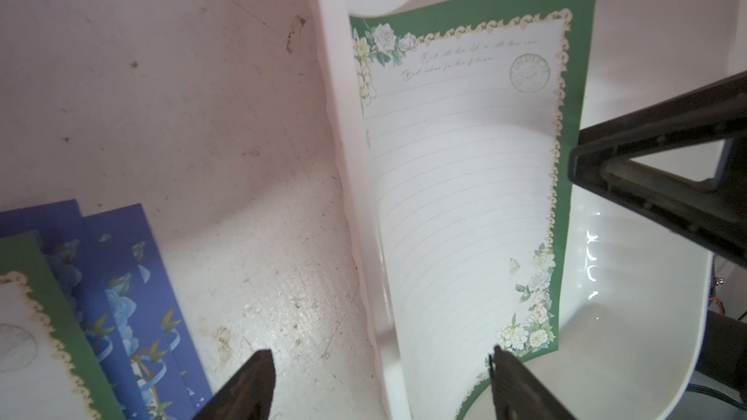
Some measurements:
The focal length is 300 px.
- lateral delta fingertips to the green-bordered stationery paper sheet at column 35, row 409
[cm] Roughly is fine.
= left 14
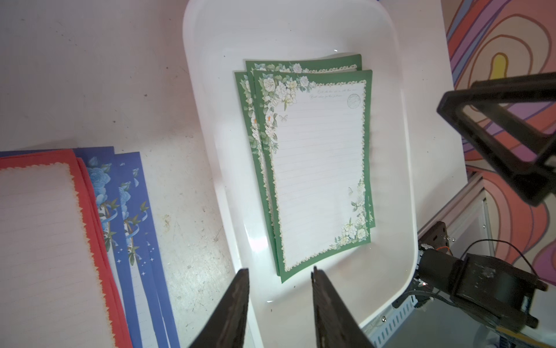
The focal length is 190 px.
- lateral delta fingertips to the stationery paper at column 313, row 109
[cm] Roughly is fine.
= right 5
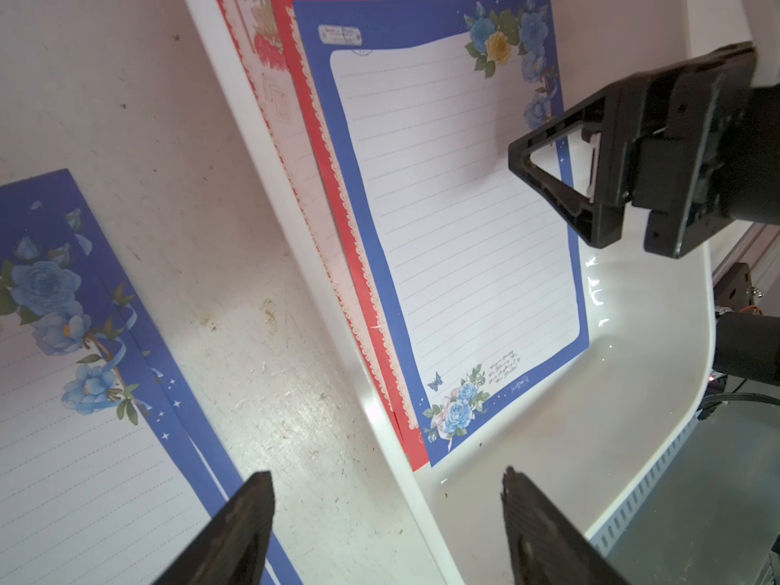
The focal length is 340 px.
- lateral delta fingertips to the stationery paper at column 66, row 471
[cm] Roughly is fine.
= left 14
